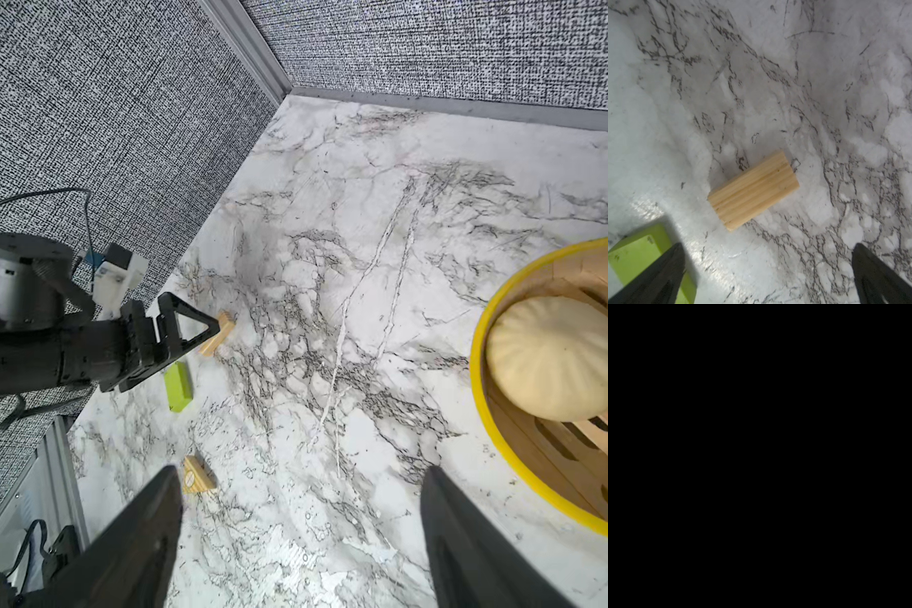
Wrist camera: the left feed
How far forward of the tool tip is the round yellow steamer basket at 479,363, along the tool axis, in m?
0.123 metres
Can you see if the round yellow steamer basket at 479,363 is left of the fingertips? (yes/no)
no
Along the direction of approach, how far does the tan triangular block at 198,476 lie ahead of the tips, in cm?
20.1 centimetres
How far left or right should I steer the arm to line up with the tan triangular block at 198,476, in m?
left 0.117 metres
